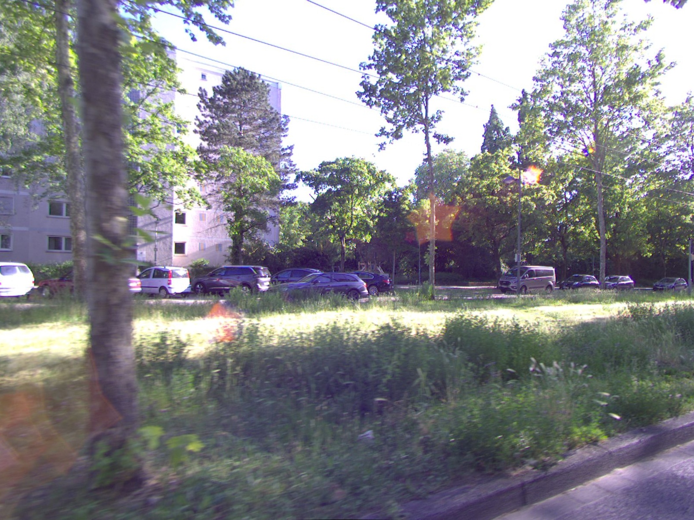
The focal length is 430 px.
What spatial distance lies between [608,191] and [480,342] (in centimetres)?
4194

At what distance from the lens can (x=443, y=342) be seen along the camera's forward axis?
641 centimetres

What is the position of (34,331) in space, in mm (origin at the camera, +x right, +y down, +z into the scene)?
(-5901, 1295, 8060)

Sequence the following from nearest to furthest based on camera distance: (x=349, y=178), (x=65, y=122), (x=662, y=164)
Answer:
(x=65, y=122) → (x=349, y=178) → (x=662, y=164)

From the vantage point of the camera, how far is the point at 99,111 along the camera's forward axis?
2407 mm

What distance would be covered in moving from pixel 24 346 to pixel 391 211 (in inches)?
953

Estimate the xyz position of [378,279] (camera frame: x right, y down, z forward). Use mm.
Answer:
(1915, 1169, 26268)

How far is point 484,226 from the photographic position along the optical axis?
126 ft

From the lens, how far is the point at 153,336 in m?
7.87

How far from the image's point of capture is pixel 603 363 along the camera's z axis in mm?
5566

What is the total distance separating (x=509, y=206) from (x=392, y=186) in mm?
10074

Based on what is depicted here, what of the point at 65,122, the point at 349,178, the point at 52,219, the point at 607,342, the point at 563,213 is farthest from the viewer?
the point at 563,213

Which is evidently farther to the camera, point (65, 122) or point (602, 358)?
point (602, 358)

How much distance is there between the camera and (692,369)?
5793 mm

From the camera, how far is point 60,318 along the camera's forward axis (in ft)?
31.6

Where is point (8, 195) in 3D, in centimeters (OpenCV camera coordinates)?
(-2661, -488, 3366)

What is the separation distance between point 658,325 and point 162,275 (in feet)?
65.2

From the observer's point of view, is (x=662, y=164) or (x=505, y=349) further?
(x=662, y=164)

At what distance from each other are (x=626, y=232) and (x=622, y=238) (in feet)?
21.8

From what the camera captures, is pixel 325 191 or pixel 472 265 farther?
pixel 472 265

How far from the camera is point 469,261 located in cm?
4763

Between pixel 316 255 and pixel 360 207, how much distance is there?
19.0 ft

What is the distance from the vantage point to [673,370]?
5.63 meters
